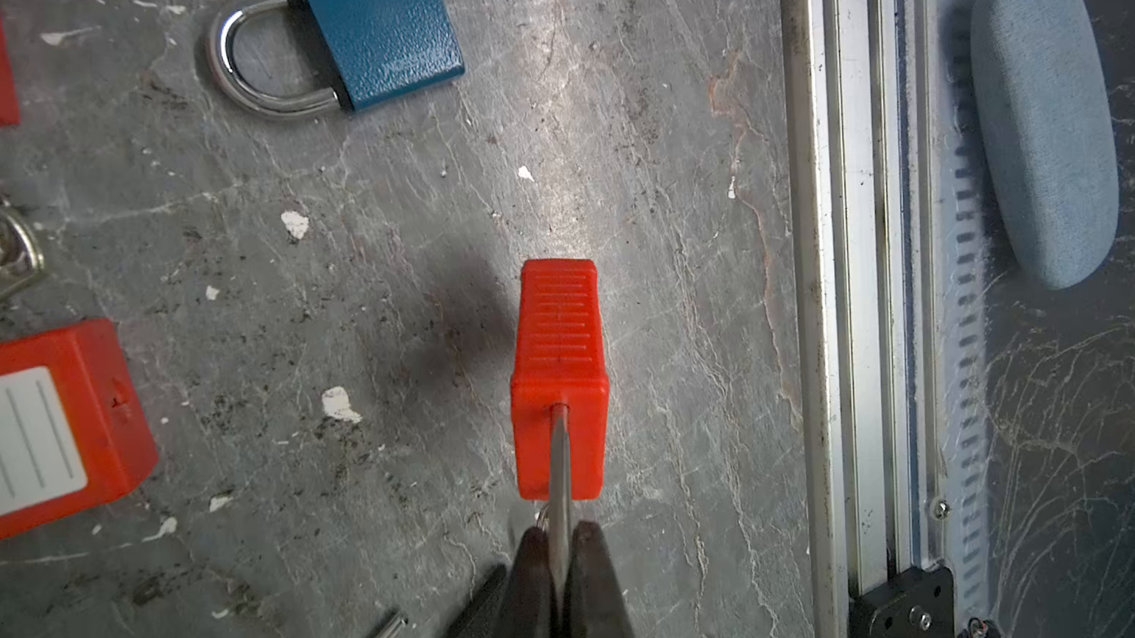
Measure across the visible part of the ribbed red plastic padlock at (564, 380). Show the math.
True size ~ 2.0 cm
Opposite edges: (511, 380), (609, 380)
Size in pixels = 609 - 511 = 98 px
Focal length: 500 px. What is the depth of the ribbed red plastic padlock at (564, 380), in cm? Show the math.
Depth = focal length * true size / size in pixels = 500 * 2.0 / 98 = 10.2 cm
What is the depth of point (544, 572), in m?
0.078
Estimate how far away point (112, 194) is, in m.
0.126
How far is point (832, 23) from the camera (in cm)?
22.6
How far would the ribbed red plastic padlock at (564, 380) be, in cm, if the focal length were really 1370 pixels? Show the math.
Depth = focal length * true size / size in pixels = 1370 * 2.0 / 98 = 28.0 cm
